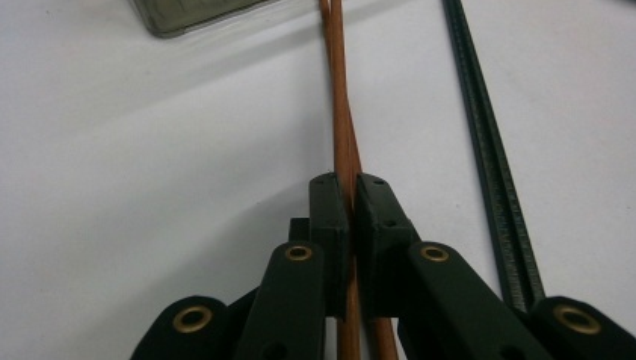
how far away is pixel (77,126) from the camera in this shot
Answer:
The camera is 0.131 m from pixel (77,126).
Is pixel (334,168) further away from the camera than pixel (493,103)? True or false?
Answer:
false
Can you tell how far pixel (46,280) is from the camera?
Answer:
Somewhere near 0.107 m.
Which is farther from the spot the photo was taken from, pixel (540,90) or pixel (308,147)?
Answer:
Pixel (540,90) is the farther one.
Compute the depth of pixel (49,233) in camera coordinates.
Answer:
It's about 0.113 m away.
